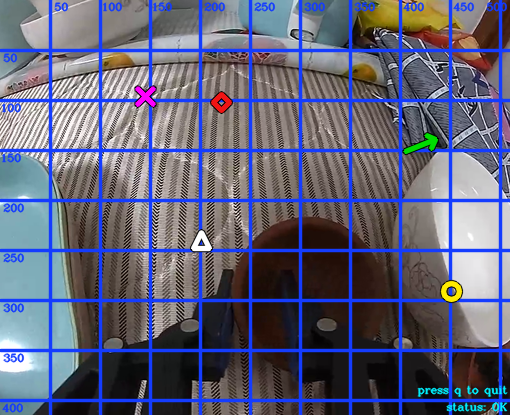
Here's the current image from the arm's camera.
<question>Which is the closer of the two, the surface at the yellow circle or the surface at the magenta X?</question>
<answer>The surface at the yellow circle sits closer.</answer>
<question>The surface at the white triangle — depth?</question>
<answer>I'd estimate 136 mm.</answer>
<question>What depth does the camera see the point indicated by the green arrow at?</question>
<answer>Estimated at 190 mm.</answer>
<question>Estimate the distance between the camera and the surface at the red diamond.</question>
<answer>I'd say 188 mm.</answer>
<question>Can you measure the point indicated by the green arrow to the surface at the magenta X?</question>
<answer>About 264 mm.</answer>
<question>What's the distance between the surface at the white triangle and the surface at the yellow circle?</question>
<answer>Just about 126 mm.</answer>
